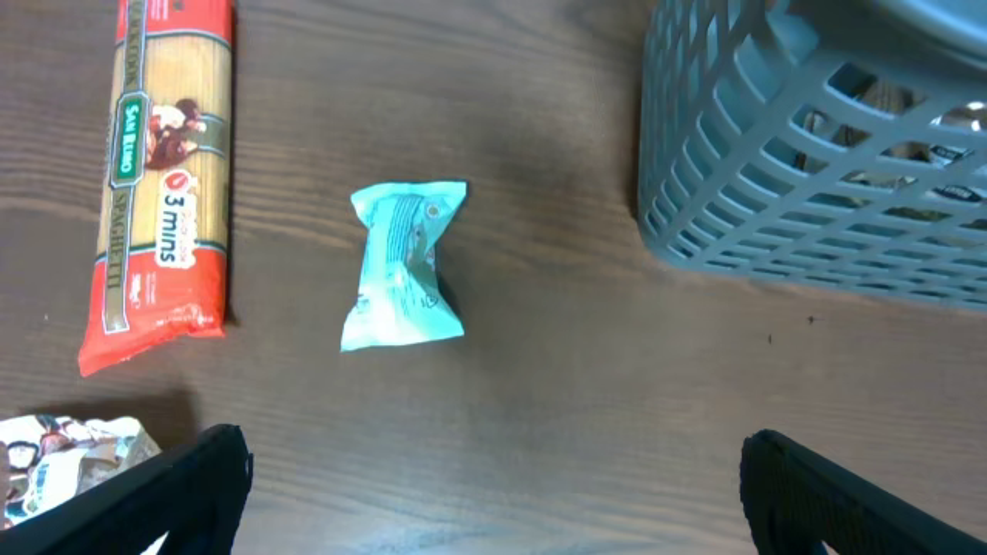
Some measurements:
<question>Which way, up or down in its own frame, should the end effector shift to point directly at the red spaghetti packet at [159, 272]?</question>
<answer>Go down.</answer>
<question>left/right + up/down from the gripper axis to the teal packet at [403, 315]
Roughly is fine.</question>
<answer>Move the gripper 6 centimeters to the left and 9 centimeters down.</answer>
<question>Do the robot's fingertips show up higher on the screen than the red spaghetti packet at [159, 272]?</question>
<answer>No.</answer>
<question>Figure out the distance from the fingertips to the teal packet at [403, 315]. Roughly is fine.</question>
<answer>Looks like 24 centimeters.</answer>
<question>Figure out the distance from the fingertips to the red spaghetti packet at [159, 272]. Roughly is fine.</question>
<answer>Looks like 33 centimeters.</answer>
